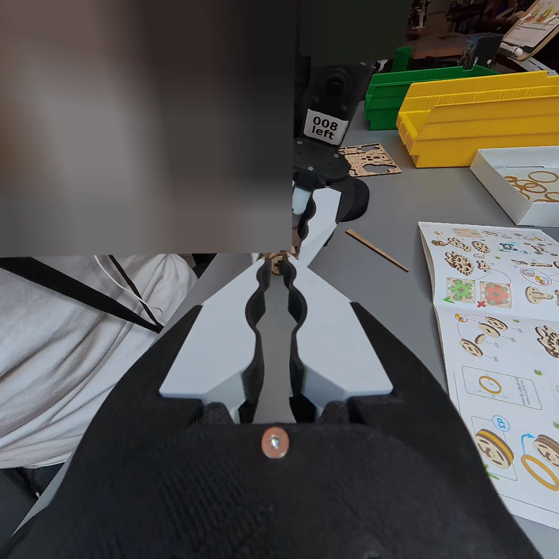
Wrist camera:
From the camera's viewpoint, the farther of the spot at pixel (439, 53) and the spot at pixel (527, 80) is the spot at pixel (439, 53).
The camera's distance to the spot at pixel (451, 140) is greater than its distance to the spot at pixel (232, 357) by 33.7 centimeters.
Judging by eye, the spot at pixel (530, 165) is 41.0 centimeters from the camera.
The straight-line distance between the spot at pixel (451, 140) and the spot at pixel (232, 357) is 53.3 centimeters.
As the crow flies, the spot at pixel (518, 180) to the spot at pixel (527, 80) is 27.5 centimeters.
The z-distance from the camera to the spot at pixel (524, 237) is 28.9 centimeters.
